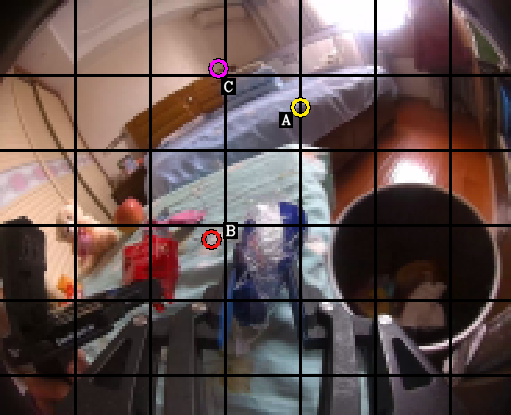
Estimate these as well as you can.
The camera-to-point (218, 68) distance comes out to 220.6 cm.
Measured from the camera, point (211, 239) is 26.1 cm away.
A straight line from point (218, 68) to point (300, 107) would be 243.4 cm long.
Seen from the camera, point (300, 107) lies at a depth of 69.1 cm.
